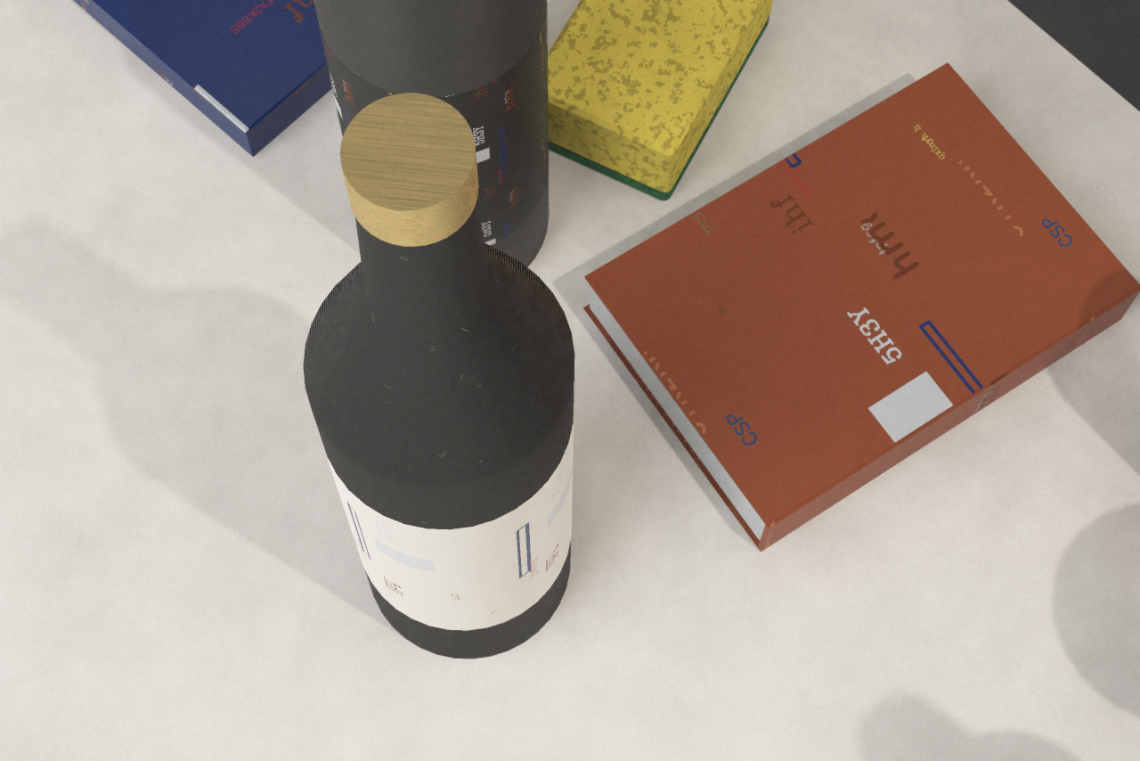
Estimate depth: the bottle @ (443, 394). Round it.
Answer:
47 centimeters
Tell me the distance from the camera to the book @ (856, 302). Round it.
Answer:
69 centimeters
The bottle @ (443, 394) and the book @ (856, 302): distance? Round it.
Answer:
26 centimeters
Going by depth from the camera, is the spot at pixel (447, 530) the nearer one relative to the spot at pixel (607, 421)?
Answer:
yes
